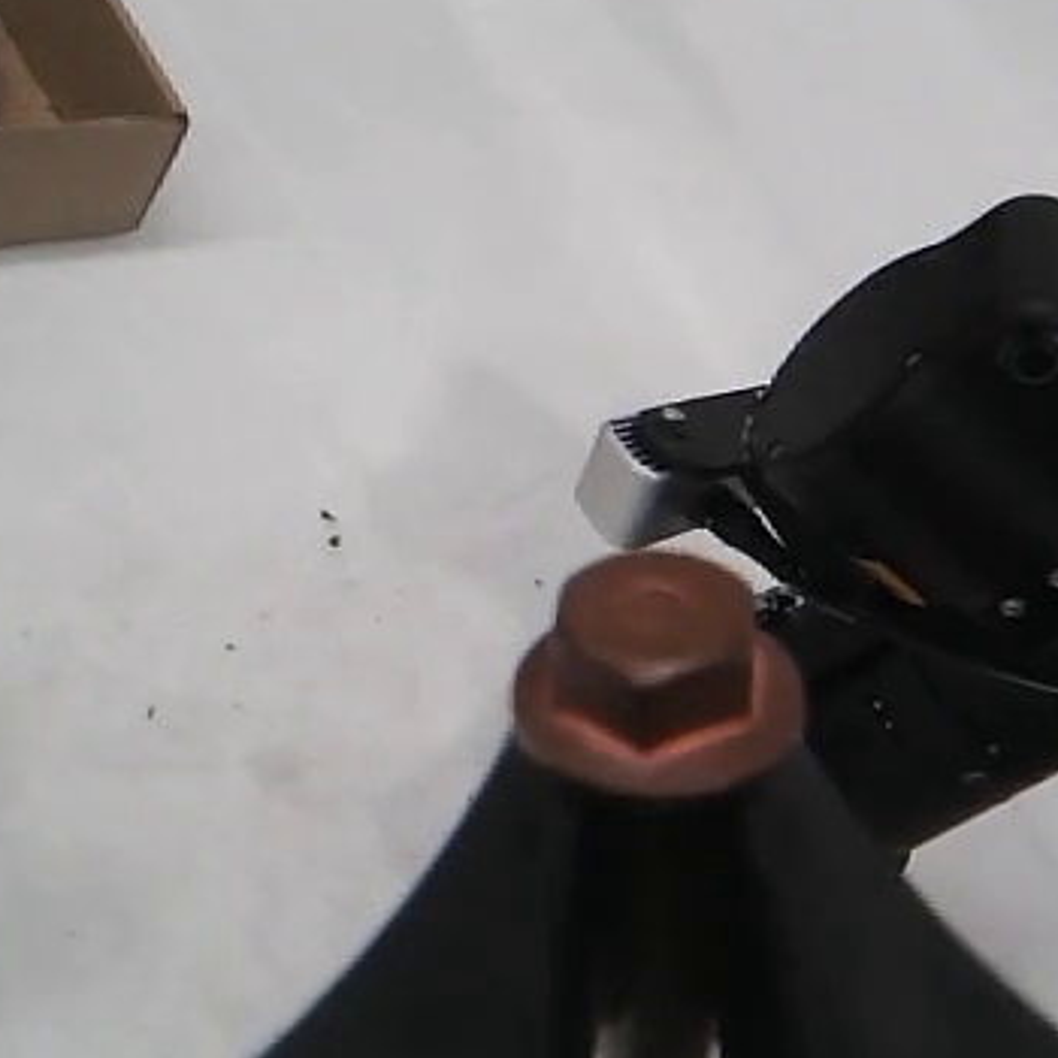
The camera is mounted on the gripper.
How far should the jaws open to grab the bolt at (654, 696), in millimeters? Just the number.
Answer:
20
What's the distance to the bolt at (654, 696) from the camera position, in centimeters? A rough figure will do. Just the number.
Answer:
10
